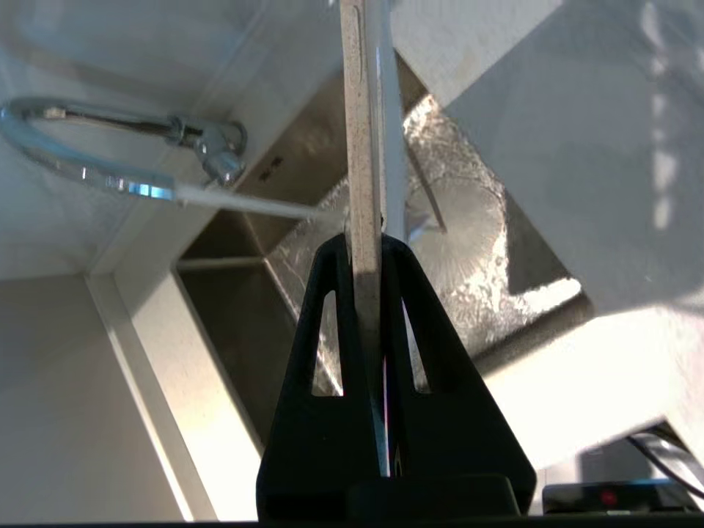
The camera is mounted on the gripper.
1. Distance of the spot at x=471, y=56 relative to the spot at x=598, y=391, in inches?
14.1
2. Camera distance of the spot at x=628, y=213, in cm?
43.2
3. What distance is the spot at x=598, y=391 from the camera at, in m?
0.437
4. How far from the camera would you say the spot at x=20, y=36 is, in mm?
456
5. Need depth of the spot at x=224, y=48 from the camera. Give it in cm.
59.8
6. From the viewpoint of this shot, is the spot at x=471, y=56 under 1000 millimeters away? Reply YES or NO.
YES
